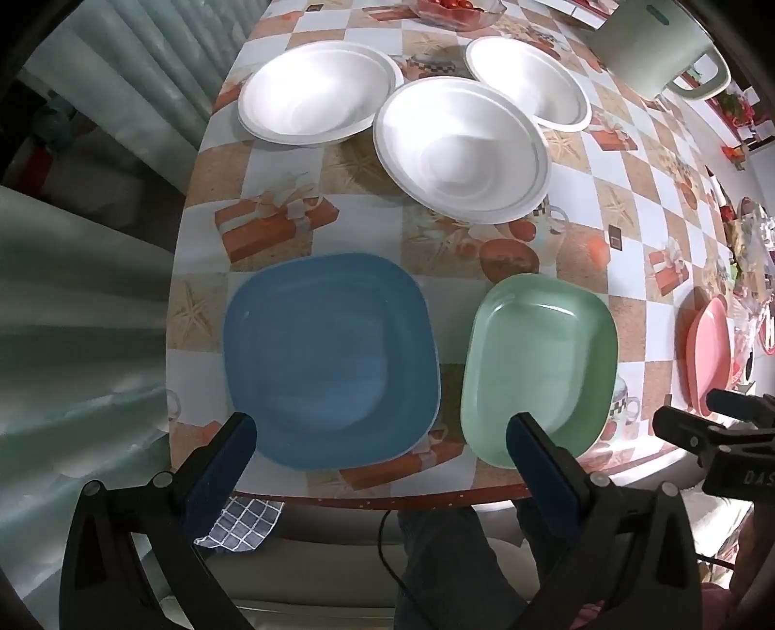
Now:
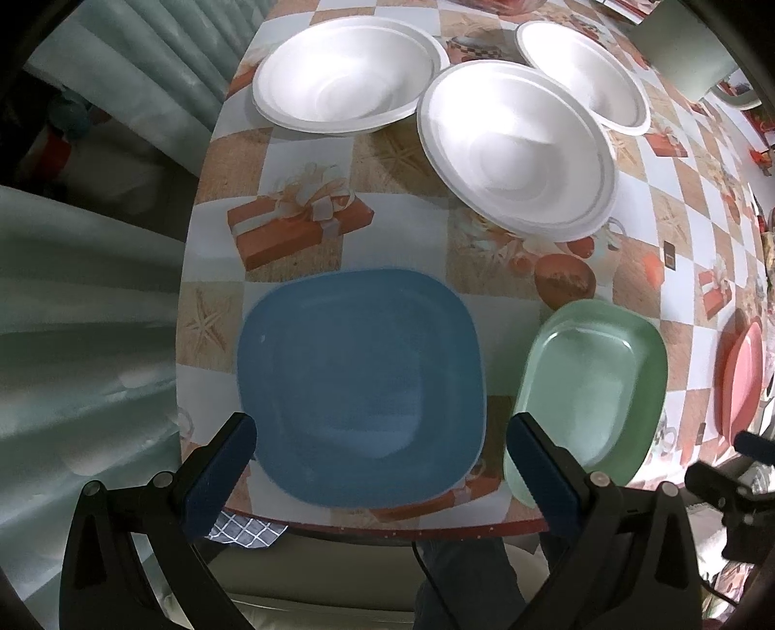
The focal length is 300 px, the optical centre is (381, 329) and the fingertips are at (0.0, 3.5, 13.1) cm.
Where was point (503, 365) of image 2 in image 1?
[453, 337]
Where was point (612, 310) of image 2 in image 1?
[554, 285]
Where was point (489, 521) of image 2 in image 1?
[458, 488]
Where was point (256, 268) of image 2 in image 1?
[239, 260]
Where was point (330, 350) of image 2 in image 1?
[302, 328]
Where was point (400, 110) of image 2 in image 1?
[361, 123]
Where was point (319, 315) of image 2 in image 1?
[292, 298]
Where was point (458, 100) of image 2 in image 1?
[410, 112]
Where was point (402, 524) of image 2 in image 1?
[375, 492]
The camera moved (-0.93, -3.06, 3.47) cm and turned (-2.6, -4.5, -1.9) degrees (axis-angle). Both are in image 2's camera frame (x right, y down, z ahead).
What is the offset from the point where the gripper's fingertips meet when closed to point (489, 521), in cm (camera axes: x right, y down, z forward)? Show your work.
Match in image 1: (458, 488)
Lens distortion: too large to triangulate
Depth ≈ 21.6 cm
Right of the camera ≈ 9.8 cm
Down from the camera ≈ 17.2 cm
Offset = (right, down, depth) - fingertips = (9.8, 17.2, 21.6) - (0.0, 3.5, 13.1) = (9.8, 13.7, 8.5) cm
Between the fingers? no
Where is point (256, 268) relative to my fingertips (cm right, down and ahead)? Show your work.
Match in image 1: (239, 260)
Lens distortion: too large to triangulate
Depth ≈ 22.3 cm
Right of the camera ≈ -10.0 cm
Down from the camera ≈ -4.9 cm
Offset = (right, down, depth) - fingertips = (-10.0, -4.9, 22.3) - (0.0, 3.5, 13.1) = (-10.0, -8.4, 9.2) cm
Between the fingers? no
